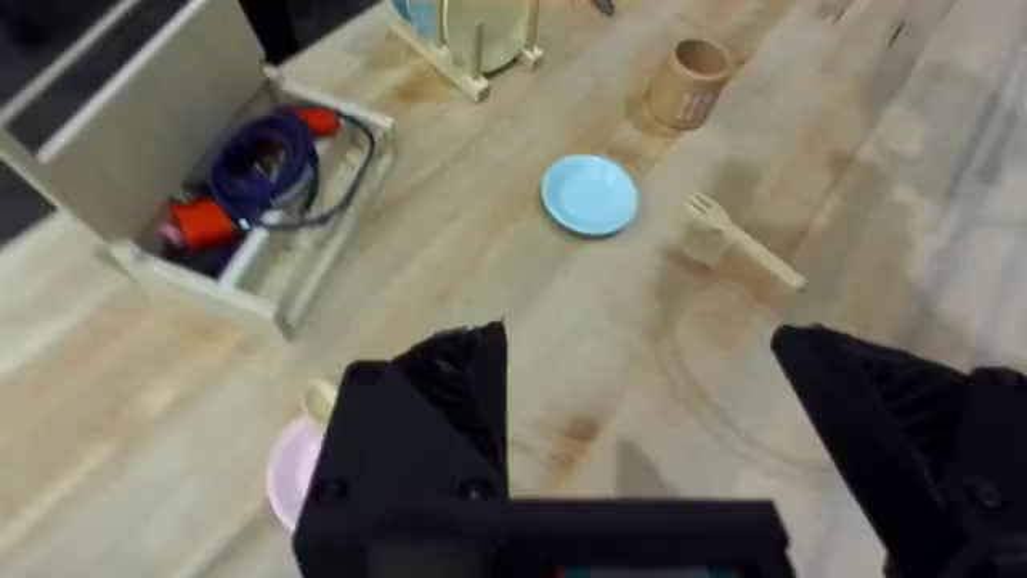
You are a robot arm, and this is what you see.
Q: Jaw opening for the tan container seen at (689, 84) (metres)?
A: Around 0.056 m
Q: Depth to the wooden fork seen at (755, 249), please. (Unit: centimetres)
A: Around 47.9 cm
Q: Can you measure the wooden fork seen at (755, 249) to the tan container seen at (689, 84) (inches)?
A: Around 5.9 in
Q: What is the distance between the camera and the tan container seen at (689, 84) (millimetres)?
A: Around 494 mm
